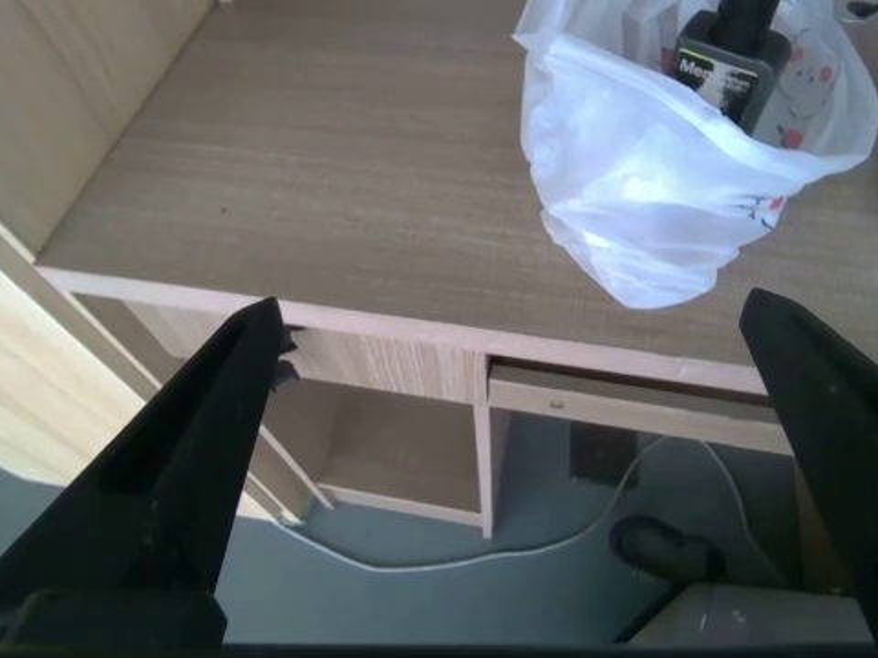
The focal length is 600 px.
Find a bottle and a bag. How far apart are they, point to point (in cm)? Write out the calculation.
Bottle: pixel (732, 55), depth ≈ 34.7 cm
Bag: pixel (666, 189), depth ≈ 32.2 cm
Offset across the image ≈ 9.9 cm
Depth offset = 34.7 − 32.2 = 2.5 cm
Distance = √(offset across the image² + depth offset²) = √(9.9² + 2.5²) = 10.2 cm
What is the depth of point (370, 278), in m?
0.397
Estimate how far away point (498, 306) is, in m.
0.383
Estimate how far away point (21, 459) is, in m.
0.859
